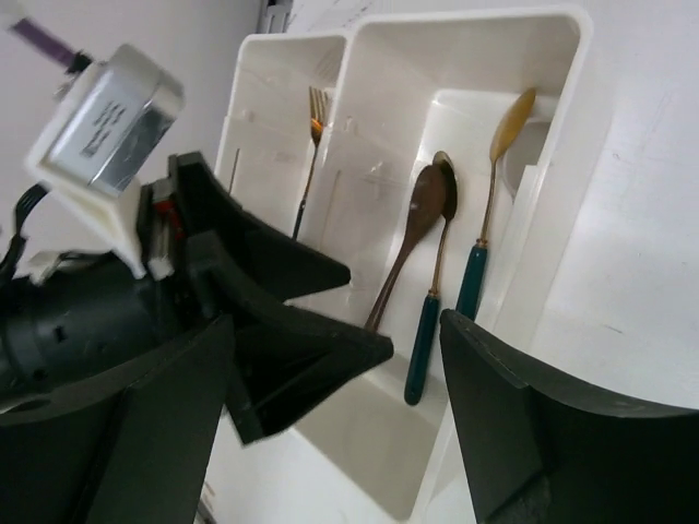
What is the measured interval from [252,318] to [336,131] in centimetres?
15.3

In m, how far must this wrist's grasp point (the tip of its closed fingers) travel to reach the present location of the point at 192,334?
0.048

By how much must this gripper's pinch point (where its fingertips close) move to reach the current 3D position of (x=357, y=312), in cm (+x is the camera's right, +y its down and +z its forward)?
(1.0, 1.9, 20.0)

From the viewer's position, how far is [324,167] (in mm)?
277

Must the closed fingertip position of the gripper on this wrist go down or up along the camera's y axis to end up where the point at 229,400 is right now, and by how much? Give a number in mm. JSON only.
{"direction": "down", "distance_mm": 36}

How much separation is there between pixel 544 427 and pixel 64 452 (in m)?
0.073

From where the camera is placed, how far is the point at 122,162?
136 millimetres

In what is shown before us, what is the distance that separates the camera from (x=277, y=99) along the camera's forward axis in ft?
1.287

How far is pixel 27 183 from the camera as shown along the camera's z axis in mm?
467

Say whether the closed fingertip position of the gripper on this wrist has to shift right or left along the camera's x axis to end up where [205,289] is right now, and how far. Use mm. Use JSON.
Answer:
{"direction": "left", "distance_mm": 44}

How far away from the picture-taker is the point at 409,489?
0.253m

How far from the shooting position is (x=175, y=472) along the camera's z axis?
0.327 ft

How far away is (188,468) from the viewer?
0.353ft

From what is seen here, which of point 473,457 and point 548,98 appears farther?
point 548,98

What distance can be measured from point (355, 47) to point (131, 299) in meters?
0.195

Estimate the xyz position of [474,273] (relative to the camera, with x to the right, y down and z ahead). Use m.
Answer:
(0.081, 0.005, 0.285)

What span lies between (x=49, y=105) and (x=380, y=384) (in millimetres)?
455

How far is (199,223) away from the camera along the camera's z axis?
0.231 metres

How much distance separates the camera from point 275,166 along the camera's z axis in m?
0.413

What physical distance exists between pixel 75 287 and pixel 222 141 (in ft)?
0.750

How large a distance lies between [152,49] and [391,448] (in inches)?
20.35

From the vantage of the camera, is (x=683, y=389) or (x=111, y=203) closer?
(x=111, y=203)

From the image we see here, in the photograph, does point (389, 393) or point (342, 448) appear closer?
point (342, 448)

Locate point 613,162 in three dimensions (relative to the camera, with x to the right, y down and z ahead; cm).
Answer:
(15.0, -5.9, 24.5)

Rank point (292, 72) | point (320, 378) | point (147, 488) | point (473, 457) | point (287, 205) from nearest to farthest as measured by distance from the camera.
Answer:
1. point (147, 488)
2. point (473, 457)
3. point (320, 378)
4. point (292, 72)
5. point (287, 205)

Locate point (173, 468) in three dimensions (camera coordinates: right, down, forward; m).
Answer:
(-0.041, 0.047, 0.098)

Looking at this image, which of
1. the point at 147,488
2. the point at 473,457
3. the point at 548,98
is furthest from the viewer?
the point at 548,98
